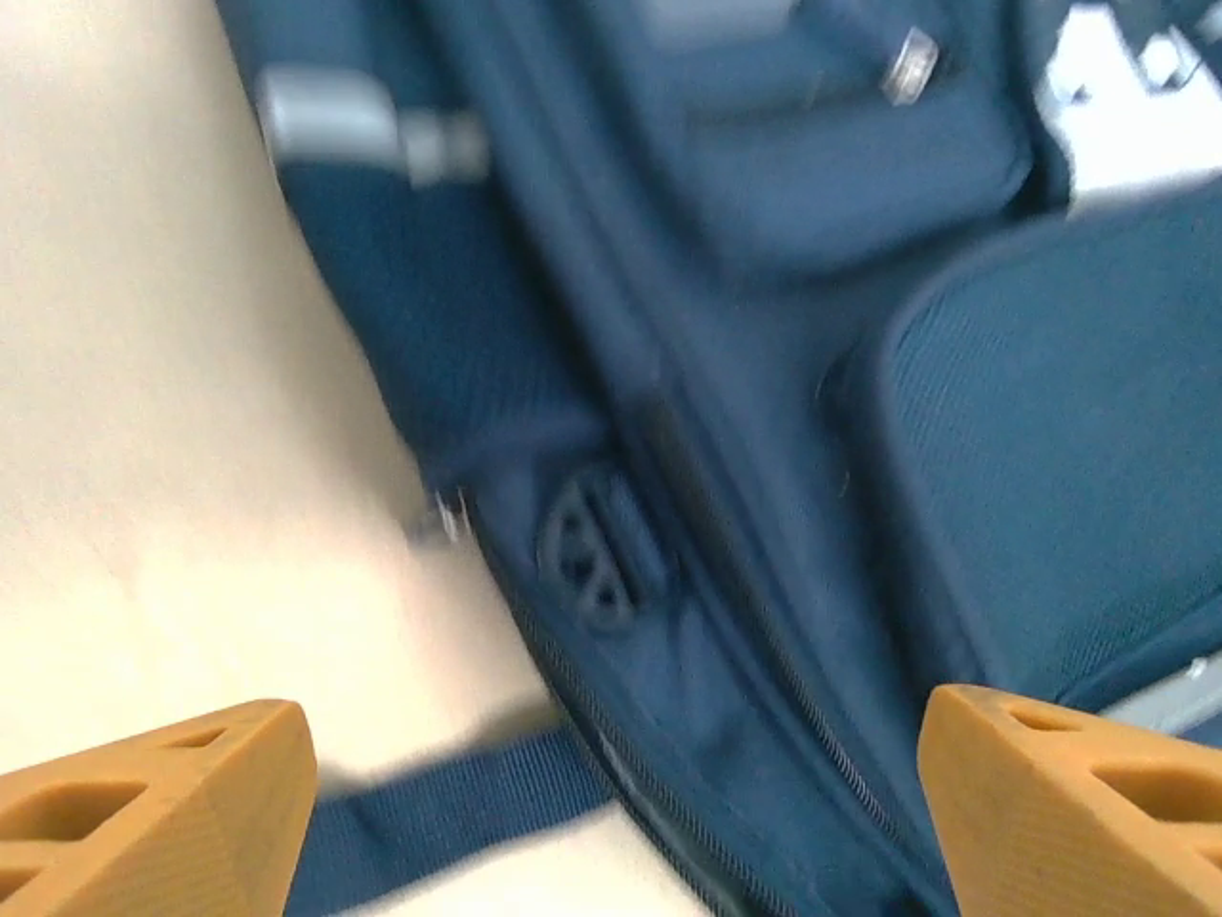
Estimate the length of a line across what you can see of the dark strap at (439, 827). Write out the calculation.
Real size ≈ 2.2 cm
Endpoints: (420, 768), (452, 864)
Apparent size = sqrt((452 - 420)^2 + (864 - 768)^2) = 101 px
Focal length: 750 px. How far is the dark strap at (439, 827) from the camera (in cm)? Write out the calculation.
Distance = focal length * real size / apparent size = 750 * 2.2 / 101 = 16.3 cm
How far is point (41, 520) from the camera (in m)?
0.144
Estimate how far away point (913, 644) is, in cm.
15.3
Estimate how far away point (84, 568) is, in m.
0.145
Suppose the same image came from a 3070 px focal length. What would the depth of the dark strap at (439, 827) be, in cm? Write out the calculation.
Distance = focal length * real size / apparent size = 3070 * 2.2 / 101 = 66.9 cm
